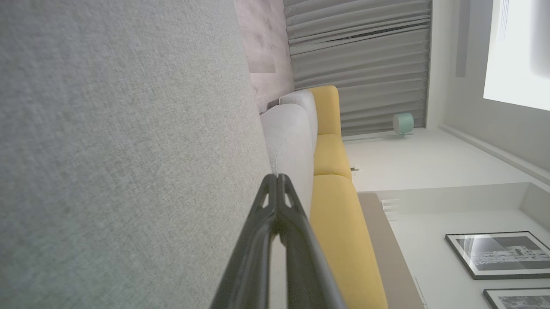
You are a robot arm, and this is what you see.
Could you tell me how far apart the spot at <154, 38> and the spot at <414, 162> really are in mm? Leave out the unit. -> 2736
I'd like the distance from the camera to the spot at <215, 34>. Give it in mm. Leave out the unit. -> 238
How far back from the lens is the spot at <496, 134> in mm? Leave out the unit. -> 2254
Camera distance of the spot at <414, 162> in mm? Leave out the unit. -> 2327
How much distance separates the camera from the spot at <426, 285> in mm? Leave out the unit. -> 1322
